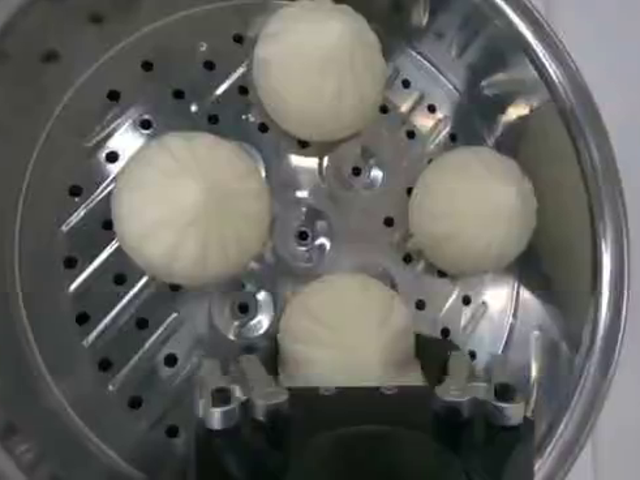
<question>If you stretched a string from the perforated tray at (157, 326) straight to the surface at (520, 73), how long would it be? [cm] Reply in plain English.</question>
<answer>I'd say 22.9 cm.</answer>
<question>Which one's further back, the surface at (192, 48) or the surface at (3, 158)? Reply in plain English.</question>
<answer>Looks like the surface at (192, 48).</answer>
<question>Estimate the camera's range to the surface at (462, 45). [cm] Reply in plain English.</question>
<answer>The depth is 24.0 cm.</answer>
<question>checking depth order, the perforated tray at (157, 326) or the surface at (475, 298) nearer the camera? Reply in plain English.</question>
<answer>The perforated tray at (157, 326) is nearer.</answer>
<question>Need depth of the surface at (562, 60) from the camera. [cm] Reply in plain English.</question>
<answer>I'd say 20.7 cm.</answer>
